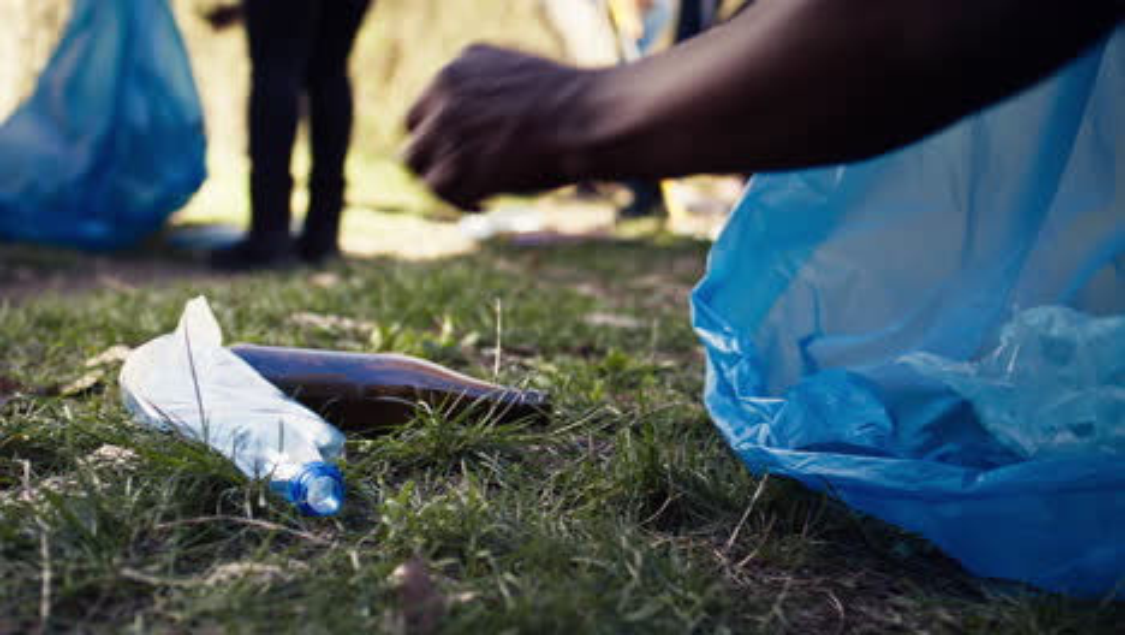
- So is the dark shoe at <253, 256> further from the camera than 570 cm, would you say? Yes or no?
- No.
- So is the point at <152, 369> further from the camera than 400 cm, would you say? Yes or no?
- No.
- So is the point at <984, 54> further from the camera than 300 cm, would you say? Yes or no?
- No.
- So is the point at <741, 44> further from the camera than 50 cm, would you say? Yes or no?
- Yes.
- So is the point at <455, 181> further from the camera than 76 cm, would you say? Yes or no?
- Yes.
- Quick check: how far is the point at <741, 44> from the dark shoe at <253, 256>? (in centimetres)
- Around 247 cm.
